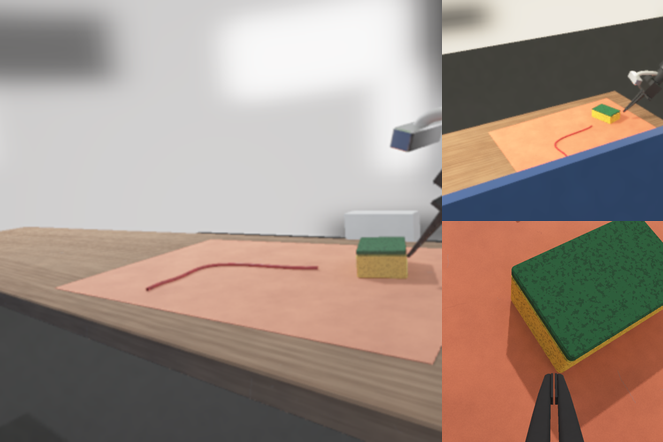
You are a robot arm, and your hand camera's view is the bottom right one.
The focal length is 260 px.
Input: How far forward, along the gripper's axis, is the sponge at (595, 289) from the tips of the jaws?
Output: about 32 mm
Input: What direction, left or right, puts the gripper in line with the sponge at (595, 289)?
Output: right
